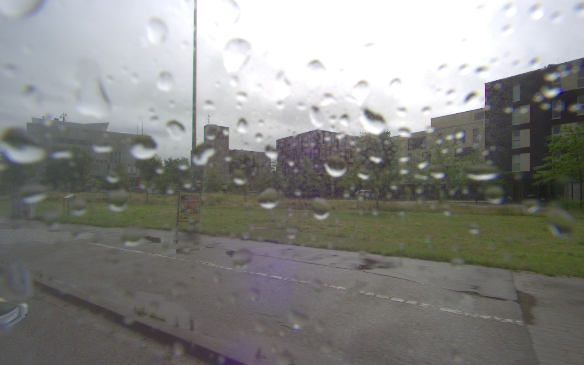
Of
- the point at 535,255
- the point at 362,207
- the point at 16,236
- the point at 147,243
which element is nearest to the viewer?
the point at 535,255

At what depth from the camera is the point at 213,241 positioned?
7.74 m

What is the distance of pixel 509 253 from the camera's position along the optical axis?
22.7 feet

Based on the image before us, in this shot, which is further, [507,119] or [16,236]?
[507,119]

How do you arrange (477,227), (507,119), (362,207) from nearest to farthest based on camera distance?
(477,227) → (362,207) → (507,119)

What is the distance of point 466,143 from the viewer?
53671 millimetres

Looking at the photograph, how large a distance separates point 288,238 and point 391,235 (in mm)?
3435

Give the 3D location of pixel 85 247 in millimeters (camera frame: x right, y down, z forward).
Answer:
(-4791, 1324, 6896)

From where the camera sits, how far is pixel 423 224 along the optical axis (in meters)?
12.5

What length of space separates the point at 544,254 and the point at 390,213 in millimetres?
12319

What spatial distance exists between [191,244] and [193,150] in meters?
2.88

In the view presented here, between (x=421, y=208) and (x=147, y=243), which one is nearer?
(x=147, y=243)

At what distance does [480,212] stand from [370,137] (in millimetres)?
8353

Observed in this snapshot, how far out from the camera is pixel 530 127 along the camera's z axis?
1502 inches

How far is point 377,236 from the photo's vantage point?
891cm

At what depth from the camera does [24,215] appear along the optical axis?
531 inches

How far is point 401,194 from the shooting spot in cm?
5988

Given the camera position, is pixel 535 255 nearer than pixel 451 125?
Yes

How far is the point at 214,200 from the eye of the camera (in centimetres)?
2758

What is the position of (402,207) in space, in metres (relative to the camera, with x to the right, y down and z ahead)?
(7.61, 1.31, 20.63)

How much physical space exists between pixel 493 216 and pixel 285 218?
40.7 feet

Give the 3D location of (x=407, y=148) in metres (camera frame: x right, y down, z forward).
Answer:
(24.28, -7.95, 63.20)

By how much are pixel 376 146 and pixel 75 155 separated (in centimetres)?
3504
